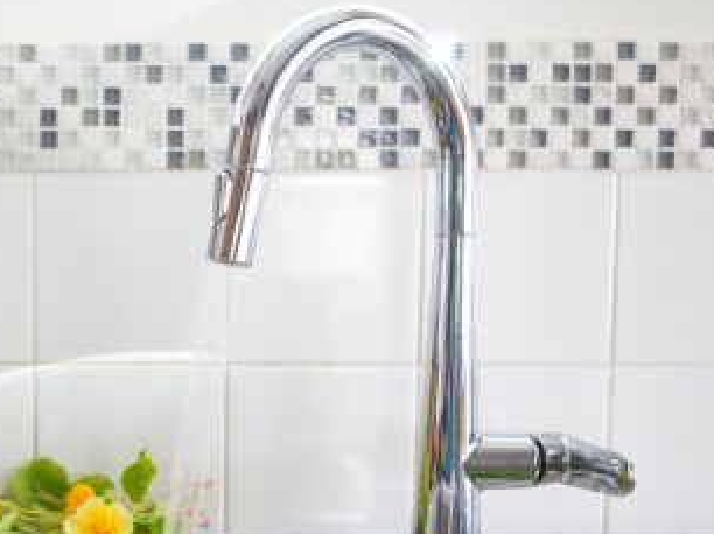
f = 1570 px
[request] Give me the depth of the chrome faucet located at (449, 297).
[reply] 1062 millimeters
[request] Checking: how far is the chrome faucet located at (449, 297) from the faucet handle lever located at (547, 462)?
[reply] 129 millimeters
[request] What's the 3D distance point (663, 497) to point (353, 159)?
[reply] 357 millimeters
[request] depth check: point (663, 497) vs the faucet handle lever located at (547, 462), which is farther
[reply] point (663, 497)
[request] how far away is point (274, 397) from the camera in this shot
[reply] 1207 millimeters
[request] Estimate the distance that separates point (274, 397) and point (290, 346).
[reply] 41 millimeters
[request] What's the depth of point (353, 159) in this frame?
[reply] 1189 millimeters
[request] Can you tell how far point (290, 346) is from the camera?
[reply] 1202 millimeters
